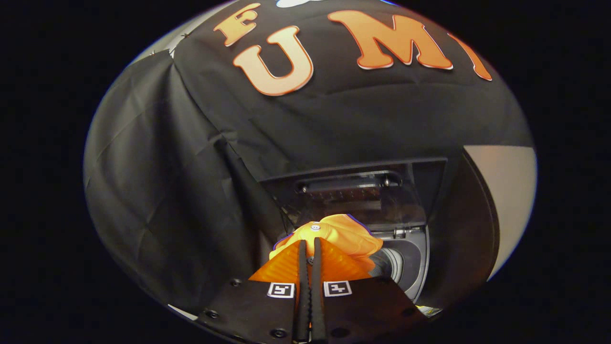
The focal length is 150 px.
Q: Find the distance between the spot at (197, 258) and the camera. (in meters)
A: 0.466
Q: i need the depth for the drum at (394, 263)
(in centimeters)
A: 31.3
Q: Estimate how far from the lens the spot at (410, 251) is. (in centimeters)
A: 29.4
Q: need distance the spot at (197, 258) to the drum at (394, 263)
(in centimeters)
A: 81.1
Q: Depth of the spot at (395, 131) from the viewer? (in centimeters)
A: 52.2
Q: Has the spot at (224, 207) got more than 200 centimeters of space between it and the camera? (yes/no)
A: No
